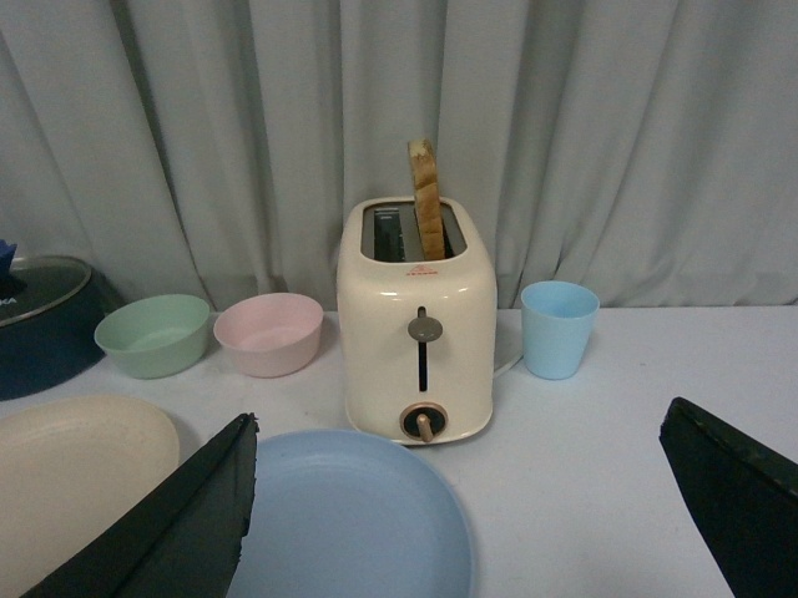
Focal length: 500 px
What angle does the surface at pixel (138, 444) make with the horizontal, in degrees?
23

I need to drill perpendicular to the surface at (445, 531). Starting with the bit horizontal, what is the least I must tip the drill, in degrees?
57

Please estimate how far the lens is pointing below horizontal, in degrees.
31

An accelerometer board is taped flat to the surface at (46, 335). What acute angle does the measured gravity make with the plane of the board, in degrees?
3

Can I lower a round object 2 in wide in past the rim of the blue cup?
yes

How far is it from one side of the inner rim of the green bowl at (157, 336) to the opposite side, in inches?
4

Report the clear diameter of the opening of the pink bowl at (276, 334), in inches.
4

